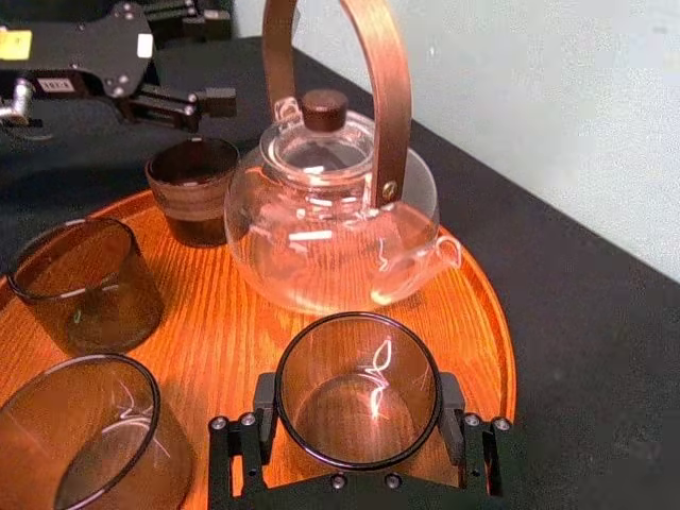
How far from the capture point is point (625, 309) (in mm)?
279

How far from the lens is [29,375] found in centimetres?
24.5

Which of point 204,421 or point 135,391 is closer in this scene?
point 135,391

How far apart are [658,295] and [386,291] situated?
19.8 cm

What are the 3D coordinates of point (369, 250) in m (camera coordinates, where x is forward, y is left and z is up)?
(0.234, -0.015, 0.006)

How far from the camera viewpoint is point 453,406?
16.2 centimetres

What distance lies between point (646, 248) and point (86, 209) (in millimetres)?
463

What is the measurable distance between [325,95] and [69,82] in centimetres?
17.0

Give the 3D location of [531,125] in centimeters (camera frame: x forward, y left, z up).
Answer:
(36.2, -16.5, 11.8)

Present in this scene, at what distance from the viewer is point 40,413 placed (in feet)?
0.595

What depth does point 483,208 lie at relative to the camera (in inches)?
14.31

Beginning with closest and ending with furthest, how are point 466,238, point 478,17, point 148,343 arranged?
point 148,343, point 466,238, point 478,17

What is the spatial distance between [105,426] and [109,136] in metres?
0.368

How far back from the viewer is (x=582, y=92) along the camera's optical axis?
31.3cm

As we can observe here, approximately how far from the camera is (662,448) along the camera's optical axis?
213mm

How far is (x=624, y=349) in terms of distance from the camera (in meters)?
0.257

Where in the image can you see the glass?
(358, 368)
